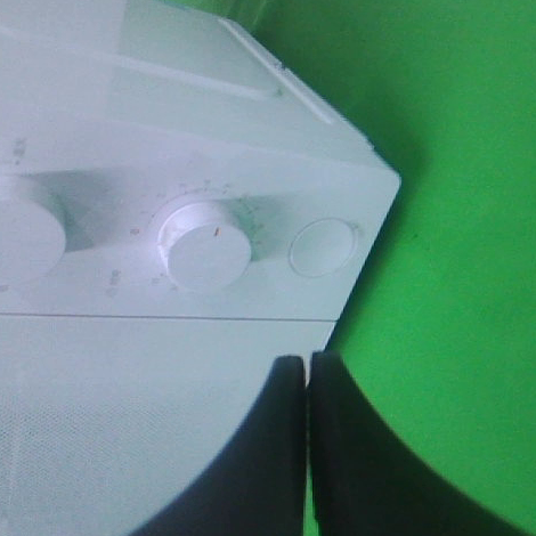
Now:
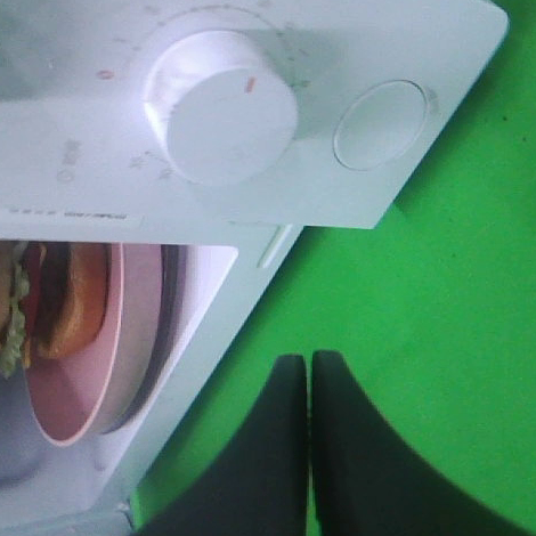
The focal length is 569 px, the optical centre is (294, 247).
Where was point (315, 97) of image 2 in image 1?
[270, 233]
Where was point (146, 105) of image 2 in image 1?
[159, 247]
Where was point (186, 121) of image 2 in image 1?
[180, 255]
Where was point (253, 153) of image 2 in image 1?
[226, 271]
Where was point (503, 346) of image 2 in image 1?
[425, 402]
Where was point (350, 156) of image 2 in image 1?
[304, 269]
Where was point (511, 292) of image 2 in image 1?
[427, 361]
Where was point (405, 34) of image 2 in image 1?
[325, 191]
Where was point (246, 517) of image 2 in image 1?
on the gripper
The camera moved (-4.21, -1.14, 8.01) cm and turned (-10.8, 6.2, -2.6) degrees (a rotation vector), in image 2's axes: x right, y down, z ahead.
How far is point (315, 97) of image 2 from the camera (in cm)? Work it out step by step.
Match in image 1: (270, 233)
Lens distortion: small
Without the rotation = (270, 233) rotated by (10.8, -6.2, 2.6) degrees = (210, 121)
Parallax in x = 210 − 315 = -105 px
Pixels from centre = 210 − 294 = -84 px
Depth = (focal length × move right − pixels from centre × move ahead) ÷ parallax = (569 × (-4.21) − (-84) × 8.01) ÷ (-105) = (-2395.49 − (-672.84)) ÷ (-105) = -1722.65 ÷ (-105) = 16.4 cm
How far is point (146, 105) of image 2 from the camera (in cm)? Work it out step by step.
Match in image 1: (159, 247)
Lens distortion: small
Without the rotation = (159, 247) rotated by (10.8, -6.2, 2.6) degrees = (91, 129)
Parallax in x = 91 − 146 = -55 px
Pixels from centre = 91 − 294 = -203 px
Depth = (focal length × move right − pixels from centre × move ahead) ÷ parallax = (569 × (-4.21) − (-203) × 8.01) ÷ (-55) = (-2395.49 − (-1626.03)) ÷ (-55) = -769.46 ÷ (-55) = 14.0 cm
